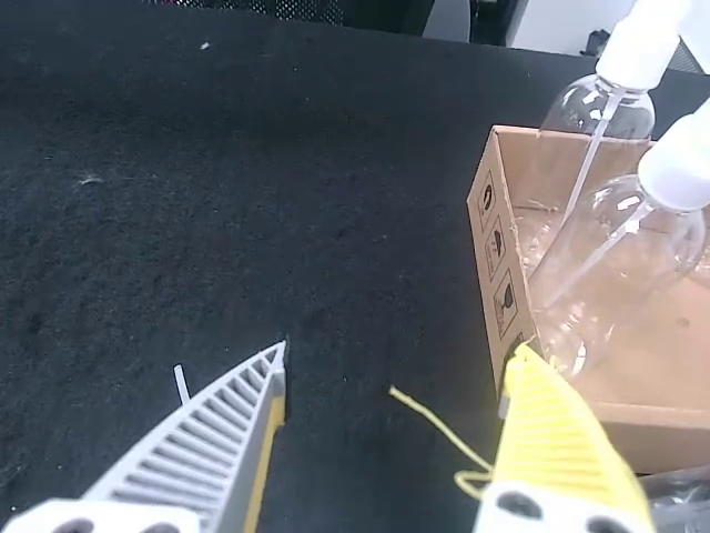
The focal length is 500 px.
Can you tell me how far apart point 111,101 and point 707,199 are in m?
0.315

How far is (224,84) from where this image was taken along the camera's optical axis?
1.106 feet

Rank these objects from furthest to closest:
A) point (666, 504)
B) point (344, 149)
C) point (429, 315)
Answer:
point (344, 149) > point (429, 315) > point (666, 504)

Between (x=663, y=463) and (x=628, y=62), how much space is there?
0.148m

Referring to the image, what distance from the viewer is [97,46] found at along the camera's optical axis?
1.163 ft

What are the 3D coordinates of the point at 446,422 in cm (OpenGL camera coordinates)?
(4.4, -6.7, -21.0)

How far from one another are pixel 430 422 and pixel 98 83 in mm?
291

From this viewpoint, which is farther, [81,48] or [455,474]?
[81,48]

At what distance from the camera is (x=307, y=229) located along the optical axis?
0.267m

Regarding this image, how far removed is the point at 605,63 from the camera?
19.0 centimetres

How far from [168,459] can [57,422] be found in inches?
5.97

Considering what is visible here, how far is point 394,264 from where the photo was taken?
257 millimetres

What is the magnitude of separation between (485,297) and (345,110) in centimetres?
16.0

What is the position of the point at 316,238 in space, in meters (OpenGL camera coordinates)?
(-0.013, 0.012, -0.264)

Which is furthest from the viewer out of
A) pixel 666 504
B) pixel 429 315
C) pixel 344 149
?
pixel 344 149

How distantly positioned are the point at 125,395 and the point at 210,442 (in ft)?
0.474

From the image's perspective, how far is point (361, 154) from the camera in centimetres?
30.5

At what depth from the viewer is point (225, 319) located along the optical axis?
231 mm

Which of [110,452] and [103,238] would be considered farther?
[103,238]

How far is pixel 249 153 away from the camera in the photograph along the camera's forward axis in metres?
0.298

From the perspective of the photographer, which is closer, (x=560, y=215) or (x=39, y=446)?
(x=39, y=446)

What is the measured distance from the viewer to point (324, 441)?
0.201m

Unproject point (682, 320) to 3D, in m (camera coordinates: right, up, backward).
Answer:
(0.170, -0.030, -0.251)
